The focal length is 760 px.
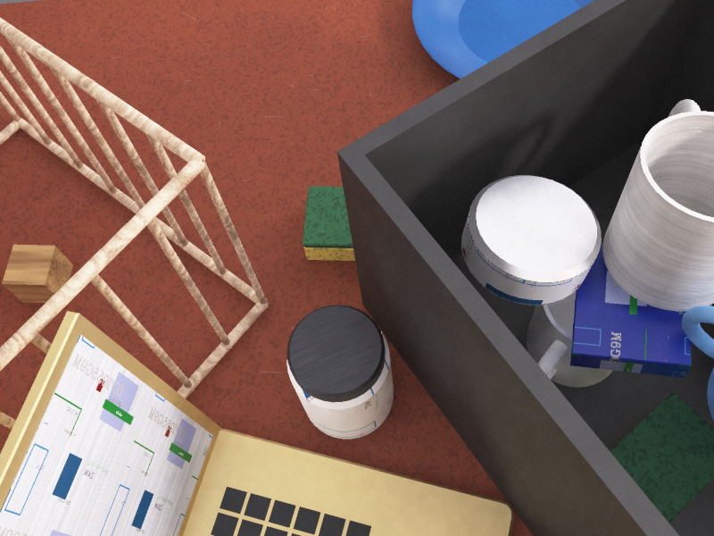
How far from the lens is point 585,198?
0.663m

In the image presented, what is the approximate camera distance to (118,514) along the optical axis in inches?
18.45

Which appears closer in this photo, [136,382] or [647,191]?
[647,191]

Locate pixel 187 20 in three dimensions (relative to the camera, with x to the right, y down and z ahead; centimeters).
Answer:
(-17.7, -25.9, 79.7)

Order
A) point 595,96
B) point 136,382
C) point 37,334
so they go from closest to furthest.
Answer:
point 37,334 < point 136,382 < point 595,96

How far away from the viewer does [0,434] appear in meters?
0.610

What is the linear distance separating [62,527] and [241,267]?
0.289 metres

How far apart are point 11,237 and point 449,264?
1.528ft

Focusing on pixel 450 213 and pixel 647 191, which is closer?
pixel 647 191

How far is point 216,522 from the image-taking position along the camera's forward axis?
21.84 inches

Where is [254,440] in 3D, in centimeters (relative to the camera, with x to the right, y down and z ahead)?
(-7.8, 13.1, 58.0)

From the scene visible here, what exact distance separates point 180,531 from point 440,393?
212mm

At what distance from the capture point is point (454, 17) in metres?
0.764

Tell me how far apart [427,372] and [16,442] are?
0.285 metres

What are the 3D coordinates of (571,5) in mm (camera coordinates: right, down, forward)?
(214, -261, 761)

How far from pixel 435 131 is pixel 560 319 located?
22.3cm

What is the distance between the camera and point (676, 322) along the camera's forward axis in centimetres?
48.1

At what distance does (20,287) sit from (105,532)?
10.21 inches

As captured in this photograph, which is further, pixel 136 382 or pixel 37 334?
pixel 136 382

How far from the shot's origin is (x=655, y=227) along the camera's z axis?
0.428m

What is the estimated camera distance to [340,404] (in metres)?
0.509

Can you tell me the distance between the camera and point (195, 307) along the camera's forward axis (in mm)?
648

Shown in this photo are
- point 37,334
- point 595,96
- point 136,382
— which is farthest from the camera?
point 595,96
